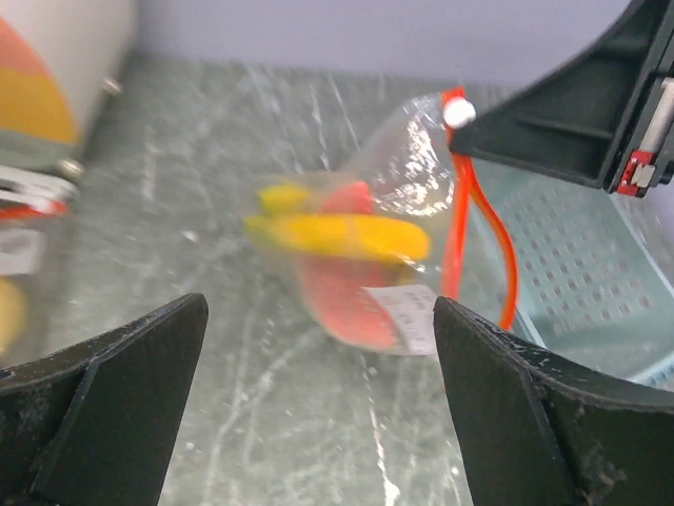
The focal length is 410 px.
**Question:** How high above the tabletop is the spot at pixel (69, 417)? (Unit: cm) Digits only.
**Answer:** 36.8

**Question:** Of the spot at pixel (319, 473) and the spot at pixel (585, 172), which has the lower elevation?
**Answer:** spot at pixel (319, 473)

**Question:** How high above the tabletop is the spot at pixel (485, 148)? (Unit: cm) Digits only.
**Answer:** 30.1

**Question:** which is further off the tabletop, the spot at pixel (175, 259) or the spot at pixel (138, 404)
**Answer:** spot at pixel (138, 404)

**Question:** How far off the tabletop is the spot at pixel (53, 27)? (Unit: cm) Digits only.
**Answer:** 18.1

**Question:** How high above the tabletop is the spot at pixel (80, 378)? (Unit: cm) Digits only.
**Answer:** 36.8

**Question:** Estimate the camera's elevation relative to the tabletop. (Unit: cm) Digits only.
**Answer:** 45.7

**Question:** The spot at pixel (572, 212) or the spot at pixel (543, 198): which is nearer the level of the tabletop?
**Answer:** spot at pixel (543, 198)

